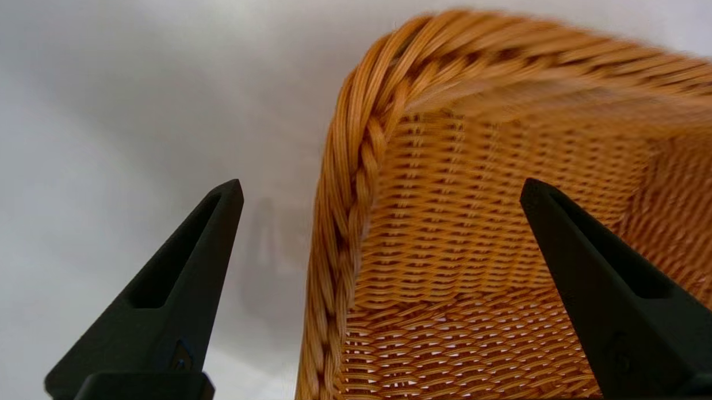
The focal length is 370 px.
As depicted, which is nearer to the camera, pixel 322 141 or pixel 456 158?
pixel 322 141

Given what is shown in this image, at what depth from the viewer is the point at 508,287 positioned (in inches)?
9.78

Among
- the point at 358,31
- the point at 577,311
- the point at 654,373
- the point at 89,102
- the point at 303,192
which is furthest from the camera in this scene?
the point at 303,192

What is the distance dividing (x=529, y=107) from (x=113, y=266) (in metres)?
0.200

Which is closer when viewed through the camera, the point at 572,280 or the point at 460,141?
the point at 572,280

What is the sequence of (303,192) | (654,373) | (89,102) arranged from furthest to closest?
1. (303,192)
2. (89,102)
3. (654,373)

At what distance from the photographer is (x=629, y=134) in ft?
0.729

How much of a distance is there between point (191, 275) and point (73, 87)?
83 millimetres

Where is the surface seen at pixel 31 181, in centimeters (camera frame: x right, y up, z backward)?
(-10.9, 0.6, -12.5)

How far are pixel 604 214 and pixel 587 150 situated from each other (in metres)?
0.062

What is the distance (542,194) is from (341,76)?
85 millimetres

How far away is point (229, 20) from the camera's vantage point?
4.93 inches

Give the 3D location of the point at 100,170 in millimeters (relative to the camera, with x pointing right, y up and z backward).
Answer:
(-90, 10, -131)

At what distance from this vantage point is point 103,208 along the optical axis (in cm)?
13.7

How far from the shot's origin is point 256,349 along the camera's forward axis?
194 millimetres

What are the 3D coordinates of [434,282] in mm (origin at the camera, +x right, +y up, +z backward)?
(47, -49, -220)

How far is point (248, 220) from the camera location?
160 mm

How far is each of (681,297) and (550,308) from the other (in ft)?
0.670

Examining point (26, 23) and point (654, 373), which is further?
point (26, 23)

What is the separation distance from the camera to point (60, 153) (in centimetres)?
12.5

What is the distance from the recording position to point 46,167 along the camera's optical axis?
12.5cm

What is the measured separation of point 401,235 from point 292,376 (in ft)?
0.347

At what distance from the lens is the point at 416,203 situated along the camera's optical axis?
188 mm
